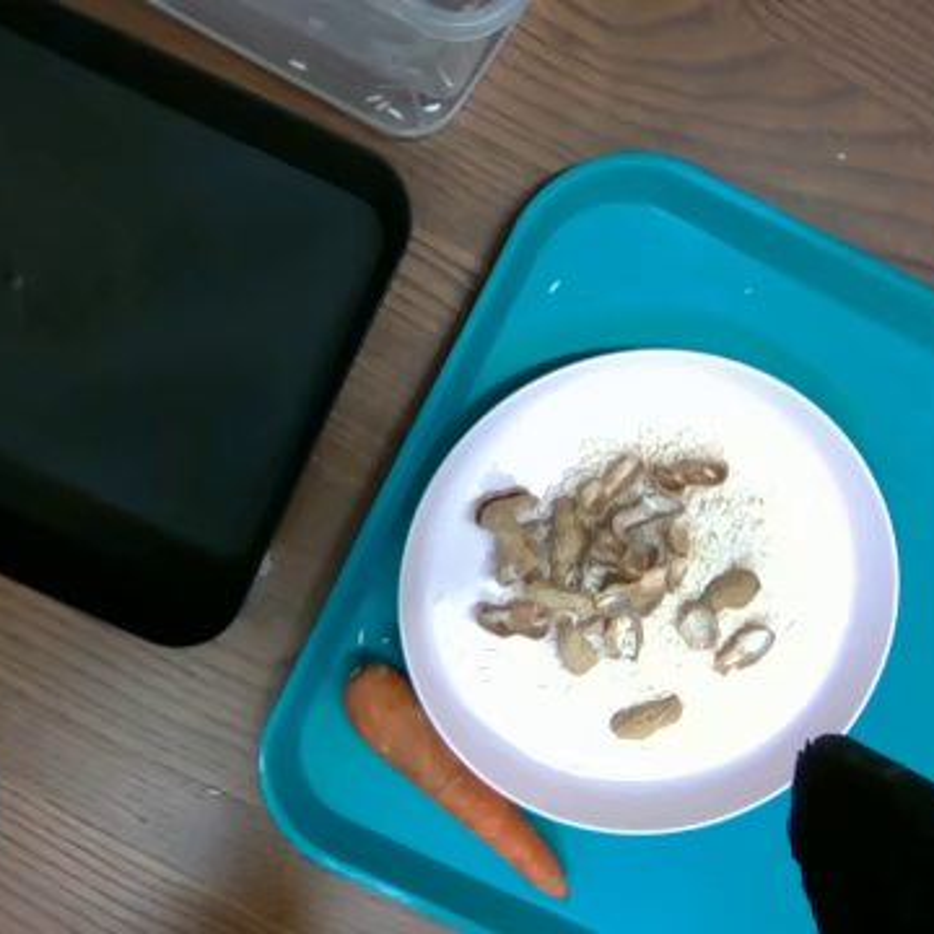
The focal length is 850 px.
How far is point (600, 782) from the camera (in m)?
0.335
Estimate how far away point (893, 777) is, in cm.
8.0
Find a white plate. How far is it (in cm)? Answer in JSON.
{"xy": [670, 782], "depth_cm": 33.5}
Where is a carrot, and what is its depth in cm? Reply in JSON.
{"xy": [382, 709], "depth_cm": 31.2}
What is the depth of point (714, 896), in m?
0.350
